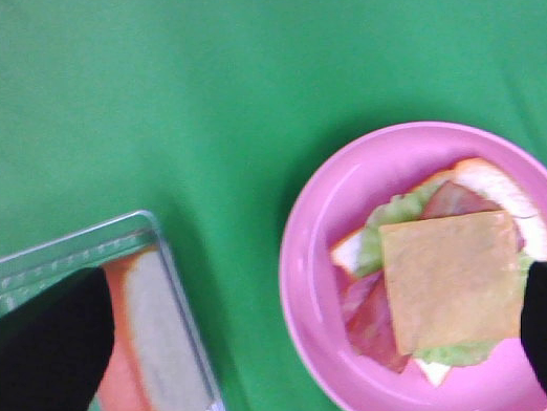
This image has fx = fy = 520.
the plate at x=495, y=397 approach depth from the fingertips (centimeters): 16.3
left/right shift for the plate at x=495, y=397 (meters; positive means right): +0.119
